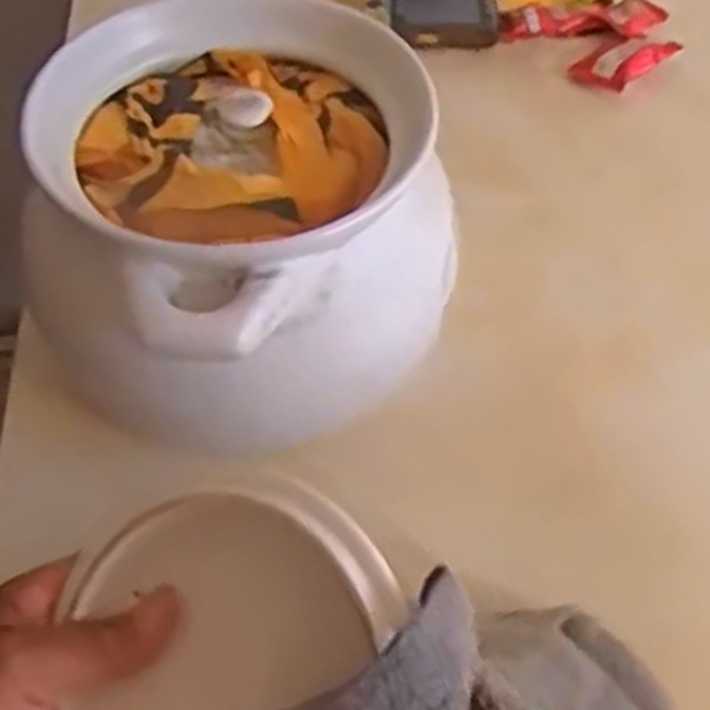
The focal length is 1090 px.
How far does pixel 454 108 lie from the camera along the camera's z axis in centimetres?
67.8

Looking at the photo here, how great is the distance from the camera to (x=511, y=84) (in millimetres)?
701

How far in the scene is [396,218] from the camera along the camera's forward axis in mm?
451

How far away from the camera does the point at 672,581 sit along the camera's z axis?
49.4 cm

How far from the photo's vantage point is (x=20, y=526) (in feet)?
1.627

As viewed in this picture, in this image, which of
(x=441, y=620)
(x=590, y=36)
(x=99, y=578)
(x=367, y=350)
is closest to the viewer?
(x=441, y=620)

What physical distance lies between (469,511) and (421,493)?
2.4 centimetres

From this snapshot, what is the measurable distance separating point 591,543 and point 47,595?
24.2 centimetres

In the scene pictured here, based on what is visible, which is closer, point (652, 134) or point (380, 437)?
point (380, 437)

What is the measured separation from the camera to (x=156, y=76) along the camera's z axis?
0.520 meters

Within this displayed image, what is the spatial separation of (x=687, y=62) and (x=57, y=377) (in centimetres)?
44.5

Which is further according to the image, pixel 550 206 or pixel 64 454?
pixel 550 206

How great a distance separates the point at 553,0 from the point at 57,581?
0.522m

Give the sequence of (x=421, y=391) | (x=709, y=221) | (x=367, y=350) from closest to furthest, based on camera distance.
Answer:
(x=367, y=350) → (x=421, y=391) → (x=709, y=221)

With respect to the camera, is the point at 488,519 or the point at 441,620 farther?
the point at 488,519

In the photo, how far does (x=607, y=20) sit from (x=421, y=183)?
1.114 ft

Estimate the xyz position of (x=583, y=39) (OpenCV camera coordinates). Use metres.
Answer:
(0.152, -0.210, 0.722)

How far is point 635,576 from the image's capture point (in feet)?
1.621

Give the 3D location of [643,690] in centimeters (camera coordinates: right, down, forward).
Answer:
(11.0, 12.8, 42.9)

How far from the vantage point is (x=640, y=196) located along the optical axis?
2.066 feet

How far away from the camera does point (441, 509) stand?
0.518 m

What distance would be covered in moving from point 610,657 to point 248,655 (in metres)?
0.140

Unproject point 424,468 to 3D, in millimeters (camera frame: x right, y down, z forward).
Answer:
(33, 54, 529)
